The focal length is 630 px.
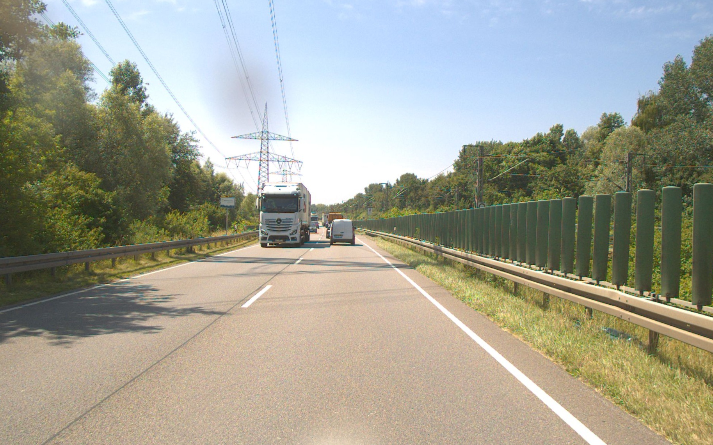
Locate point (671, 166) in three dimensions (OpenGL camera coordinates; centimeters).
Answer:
(3460, 580, -6888)

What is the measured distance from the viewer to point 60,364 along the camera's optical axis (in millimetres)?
6695

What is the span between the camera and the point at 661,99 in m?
70.4

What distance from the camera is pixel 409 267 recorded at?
22.7 m

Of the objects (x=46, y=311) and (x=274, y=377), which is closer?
(x=274, y=377)

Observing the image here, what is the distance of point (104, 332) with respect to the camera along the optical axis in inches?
343

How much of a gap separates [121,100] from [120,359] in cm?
4001

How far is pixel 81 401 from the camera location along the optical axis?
5.31 meters

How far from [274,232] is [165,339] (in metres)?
31.7

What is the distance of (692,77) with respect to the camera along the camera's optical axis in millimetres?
63999

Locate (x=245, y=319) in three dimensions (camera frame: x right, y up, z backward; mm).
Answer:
(-1751, -1462, -9972)

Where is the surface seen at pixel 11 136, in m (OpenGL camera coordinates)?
(-8.83, 2.08, -16.16)

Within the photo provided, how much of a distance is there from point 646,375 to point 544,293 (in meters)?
5.05

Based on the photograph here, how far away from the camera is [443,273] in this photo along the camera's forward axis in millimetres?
17752

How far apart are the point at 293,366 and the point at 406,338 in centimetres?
222

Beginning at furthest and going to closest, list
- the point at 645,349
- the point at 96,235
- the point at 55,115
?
1. the point at 96,235
2. the point at 55,115
3. the point at 645,349

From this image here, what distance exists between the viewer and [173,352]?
7387 millimetres

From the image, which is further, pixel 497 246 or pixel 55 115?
pixel 55 115

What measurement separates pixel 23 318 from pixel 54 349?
2.98 meters

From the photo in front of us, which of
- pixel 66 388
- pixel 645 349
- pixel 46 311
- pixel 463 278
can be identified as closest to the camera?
pixel 66 388

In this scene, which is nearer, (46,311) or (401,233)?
(46,311)

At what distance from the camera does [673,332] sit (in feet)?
20.8

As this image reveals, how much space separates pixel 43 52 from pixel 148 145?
3009 cm
